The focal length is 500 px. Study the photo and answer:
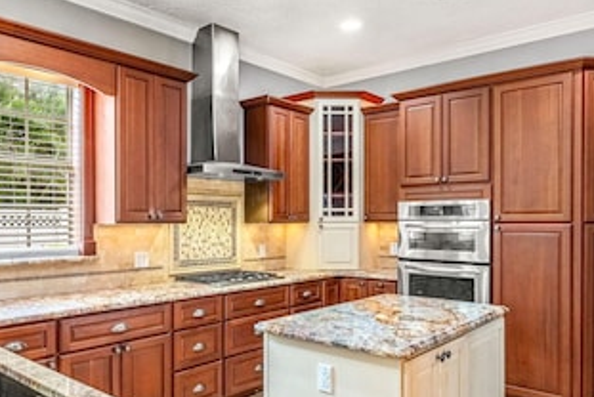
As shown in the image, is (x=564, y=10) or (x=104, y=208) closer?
(x=104, y=208)

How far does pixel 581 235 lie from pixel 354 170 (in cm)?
205

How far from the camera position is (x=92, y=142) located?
11.4 feet

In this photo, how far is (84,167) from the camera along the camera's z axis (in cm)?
344

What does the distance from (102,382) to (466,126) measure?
10.4ft

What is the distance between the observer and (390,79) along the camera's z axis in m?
5.30

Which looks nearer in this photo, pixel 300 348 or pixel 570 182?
pixel 300 348

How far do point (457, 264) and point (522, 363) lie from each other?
829 millimetres

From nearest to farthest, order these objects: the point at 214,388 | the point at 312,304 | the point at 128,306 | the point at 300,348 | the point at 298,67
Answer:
the point at 300,348 → the point at 128,306 → the point at 214,388 → the point at 312,304 → the point at 298,67

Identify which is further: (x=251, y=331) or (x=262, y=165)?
(x=262, y=165)

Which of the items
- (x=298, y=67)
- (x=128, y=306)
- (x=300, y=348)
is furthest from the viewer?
(x=298, y=67)

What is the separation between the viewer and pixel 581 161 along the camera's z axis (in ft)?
11.8

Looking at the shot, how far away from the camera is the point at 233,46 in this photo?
4.29m

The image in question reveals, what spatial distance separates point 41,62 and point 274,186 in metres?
2.30

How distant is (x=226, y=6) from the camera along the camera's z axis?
3.82m

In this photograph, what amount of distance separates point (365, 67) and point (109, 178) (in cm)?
310

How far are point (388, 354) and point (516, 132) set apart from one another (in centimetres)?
256

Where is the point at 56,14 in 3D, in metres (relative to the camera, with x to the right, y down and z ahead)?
(-1.63, -1.24, 3.31)

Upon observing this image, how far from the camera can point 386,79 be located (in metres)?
5.33

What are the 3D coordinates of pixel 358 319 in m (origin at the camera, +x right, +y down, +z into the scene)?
(0.28, 0.58, 2.40)

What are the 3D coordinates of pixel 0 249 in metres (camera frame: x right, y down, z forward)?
(-1.90, 0.33, 3.05)

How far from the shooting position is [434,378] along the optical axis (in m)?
2.12

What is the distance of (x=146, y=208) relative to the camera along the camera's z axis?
3.46 meters
